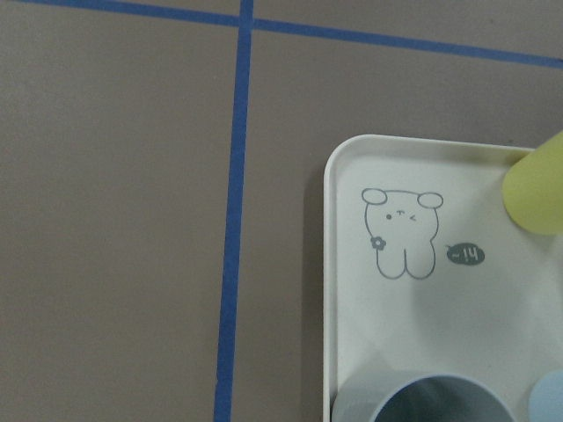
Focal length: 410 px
**At what distance from the camera does the spot at pixel x=47, y=246 appear in meters?**
~0.247 meters

**What's the camera depth reading for the spot at pixel x=541, y=133 in meters?**
~0.321 meters

**How far off is the spot at pixel x=59, y=162 from the spot at pixel x=552, y=323 in meters?**
~0.346 meters

**What distance separates the spot at pixel x=59, y=162 from the camera in meters?**
~0.260 meters

**What is the true 3D distance from the spot at pixel x=47, y=246 to the spot at pixel x=544, y=159 in meters?**
~0.311 meters

**What's the depth of the spot at pixel x=552, y=323 in this frame in meters?**
~0.282 meters

**For this image, determine the depth of the spot at pixel x=225, y=102. Use meters.**
~0.287 meters

**What distance is the spot at pixel x=544, y=159 from the camera at in meters?**
~0.257 meters

